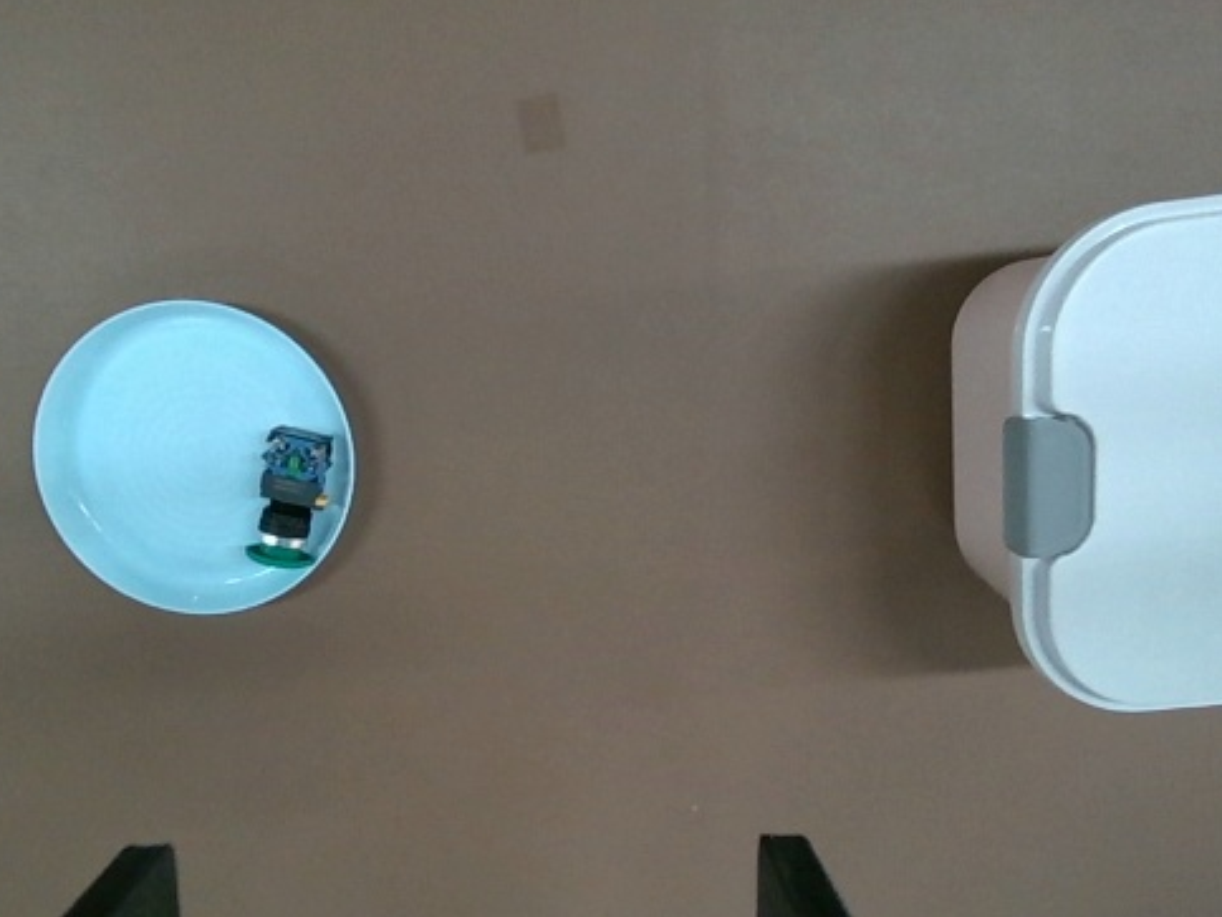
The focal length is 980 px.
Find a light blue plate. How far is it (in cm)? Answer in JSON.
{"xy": [160, 410], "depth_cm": 57.3}
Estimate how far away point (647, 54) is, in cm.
54.0
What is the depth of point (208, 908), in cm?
64.1
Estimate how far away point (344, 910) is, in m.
0.644
